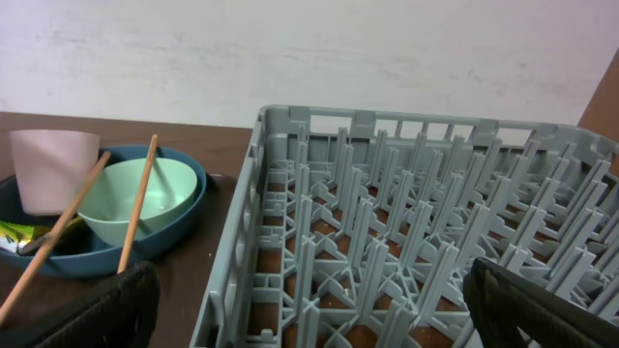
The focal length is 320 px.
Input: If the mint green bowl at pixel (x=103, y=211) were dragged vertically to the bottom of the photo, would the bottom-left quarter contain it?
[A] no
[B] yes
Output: B
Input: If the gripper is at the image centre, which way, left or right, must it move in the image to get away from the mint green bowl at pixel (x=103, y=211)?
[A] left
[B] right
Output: B
